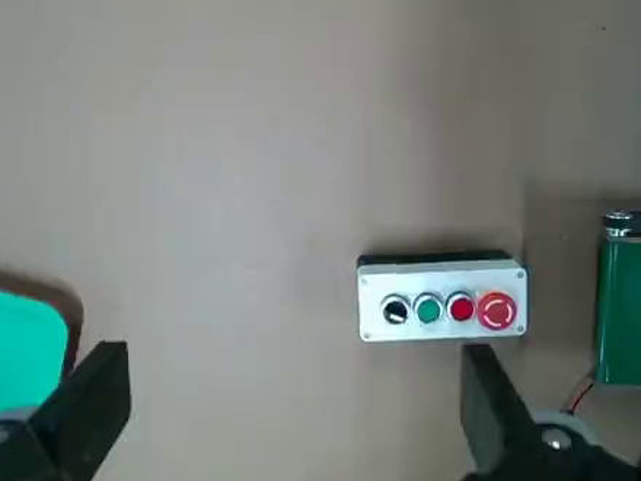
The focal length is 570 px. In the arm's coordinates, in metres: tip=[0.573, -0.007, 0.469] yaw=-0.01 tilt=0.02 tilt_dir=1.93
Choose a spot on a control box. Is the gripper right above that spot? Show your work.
Control box: pixel (429, 296)
Going straight down, the gripper lands at: (331, 169)
Error right in the picture ≈ 0.098 m
Error up in the picture ≈ -0.121 m
Picture right, in the arm's axes = (cos(yaw), sin(yaw)) = (cos(-0.01), sin(-0.01)) = (1.000, -0.010)
Picture up, in the arm's axes = (-sin(yaw), cos(yaw)) = (0.010, 1.000)
Move = error right × picture right + error up × picture up = 0.098 × (1.000, -0.010) + (-0.121) × (0.010, 1.000) = (0.097, -0.122) m
Target = tip + move = (0.573, -0.007) + (0.097, -0.122) = (0.670, -0.129) m
Length of the move = √(0.097² + (-0.122)²) = 0.156 m
Lined up (within 0.02 m)? 0.156 ≥ 0.02, so no
